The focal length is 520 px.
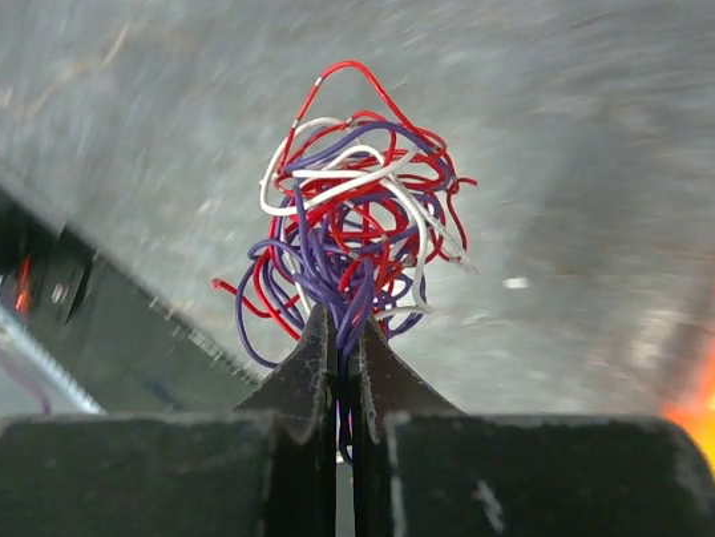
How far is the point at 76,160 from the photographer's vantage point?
0.438m

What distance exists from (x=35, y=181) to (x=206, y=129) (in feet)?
0.677

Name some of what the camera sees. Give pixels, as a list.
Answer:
- cables (354, 214)

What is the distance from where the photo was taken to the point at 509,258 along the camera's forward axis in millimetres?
286

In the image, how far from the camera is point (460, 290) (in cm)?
29.9

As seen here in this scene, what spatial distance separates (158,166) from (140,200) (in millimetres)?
32

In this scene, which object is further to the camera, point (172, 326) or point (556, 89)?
point (172, 326)

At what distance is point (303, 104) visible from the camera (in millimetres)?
334

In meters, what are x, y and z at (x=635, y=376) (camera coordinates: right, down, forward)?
(0.140, 0.054, 0.262)

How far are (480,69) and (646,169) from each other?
0.333 feet

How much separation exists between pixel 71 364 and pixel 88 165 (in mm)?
173

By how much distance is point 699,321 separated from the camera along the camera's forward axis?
248 millimetres

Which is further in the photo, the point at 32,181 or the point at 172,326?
the point at 32,181

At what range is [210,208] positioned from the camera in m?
0.376

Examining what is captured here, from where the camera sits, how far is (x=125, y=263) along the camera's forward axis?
0.417 meters

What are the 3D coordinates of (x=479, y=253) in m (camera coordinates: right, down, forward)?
(0.068, -0.009, 0.293)

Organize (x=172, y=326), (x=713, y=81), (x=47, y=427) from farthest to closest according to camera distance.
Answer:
(x=172, y=326)
(x=713, y=81)
(x=47, y=427)

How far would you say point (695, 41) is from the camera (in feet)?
0.795
